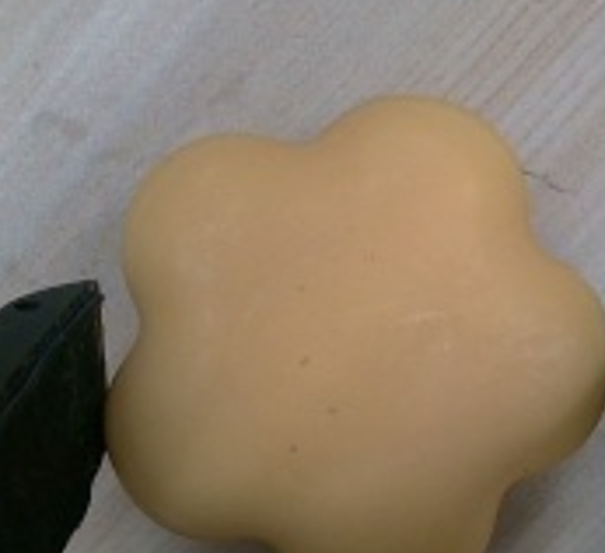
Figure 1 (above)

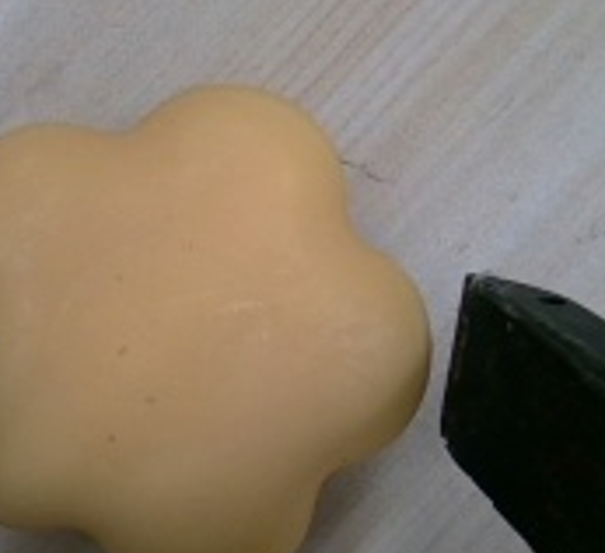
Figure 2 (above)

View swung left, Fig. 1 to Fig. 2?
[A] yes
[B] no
[B] no

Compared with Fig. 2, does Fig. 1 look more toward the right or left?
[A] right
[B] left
[B] left

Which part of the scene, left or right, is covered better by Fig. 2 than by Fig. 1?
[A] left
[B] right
[B] right

